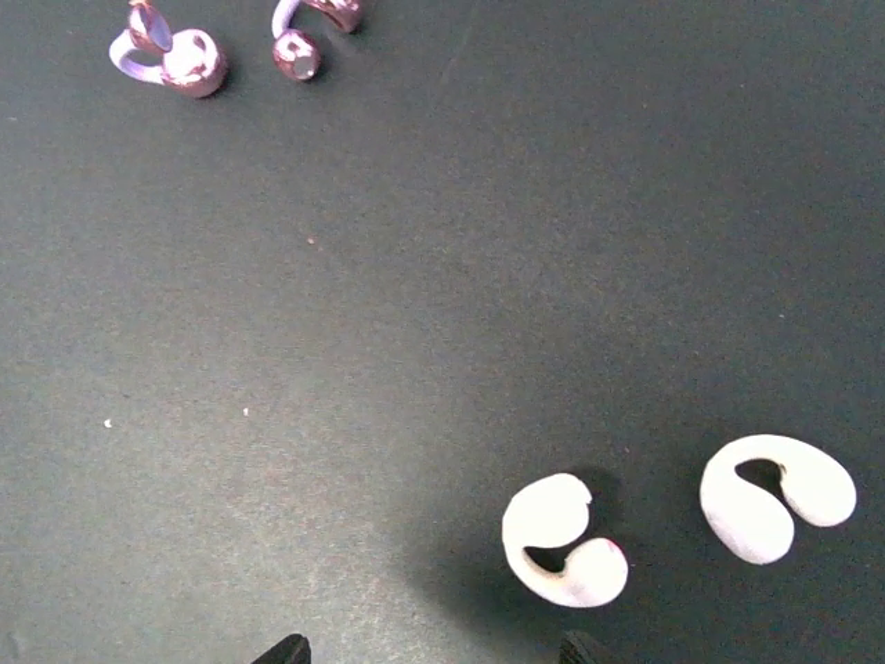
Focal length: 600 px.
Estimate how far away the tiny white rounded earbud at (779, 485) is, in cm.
11.7
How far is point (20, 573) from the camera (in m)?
0.165
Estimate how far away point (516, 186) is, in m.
0.148
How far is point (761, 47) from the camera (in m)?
0.140
